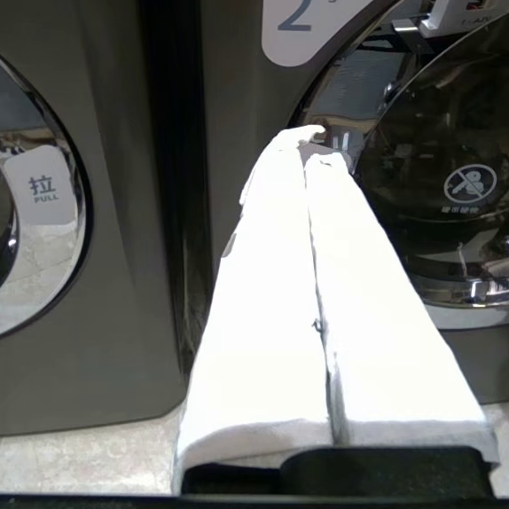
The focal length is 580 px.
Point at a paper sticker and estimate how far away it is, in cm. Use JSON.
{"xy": [38, 173], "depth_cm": 55.3}
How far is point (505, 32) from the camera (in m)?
0.47
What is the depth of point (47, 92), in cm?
49.2
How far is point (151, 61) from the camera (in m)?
0.51
